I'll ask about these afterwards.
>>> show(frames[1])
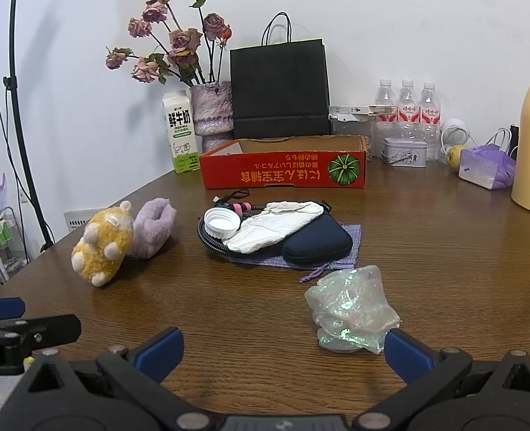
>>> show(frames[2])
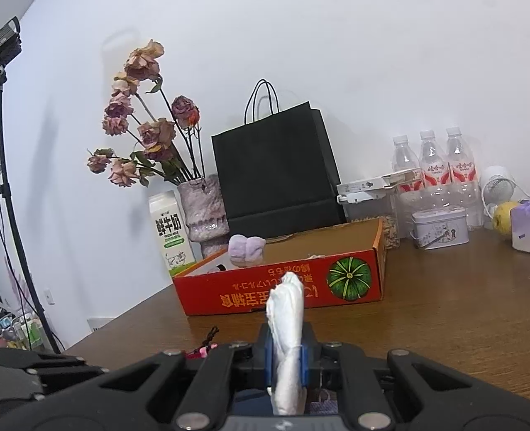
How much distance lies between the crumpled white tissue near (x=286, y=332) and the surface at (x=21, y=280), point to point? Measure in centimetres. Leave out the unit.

204

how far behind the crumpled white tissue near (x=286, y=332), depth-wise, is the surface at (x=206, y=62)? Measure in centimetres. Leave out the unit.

67

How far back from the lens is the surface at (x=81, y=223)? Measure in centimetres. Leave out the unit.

111

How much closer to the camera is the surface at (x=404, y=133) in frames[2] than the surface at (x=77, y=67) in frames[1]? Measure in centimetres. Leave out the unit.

35

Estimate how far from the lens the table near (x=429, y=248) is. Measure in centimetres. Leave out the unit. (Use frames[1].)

33

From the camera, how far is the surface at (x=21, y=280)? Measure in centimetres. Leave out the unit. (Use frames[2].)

144

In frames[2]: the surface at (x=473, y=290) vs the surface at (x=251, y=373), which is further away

surface at (x=473, y=290)

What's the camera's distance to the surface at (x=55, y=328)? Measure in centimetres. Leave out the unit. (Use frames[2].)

142

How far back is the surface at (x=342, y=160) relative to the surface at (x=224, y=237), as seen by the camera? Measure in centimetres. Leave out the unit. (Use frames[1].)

20

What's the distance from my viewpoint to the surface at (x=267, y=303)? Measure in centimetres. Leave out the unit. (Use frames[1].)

27

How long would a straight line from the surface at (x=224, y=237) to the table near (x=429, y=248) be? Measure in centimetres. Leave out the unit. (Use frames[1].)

24

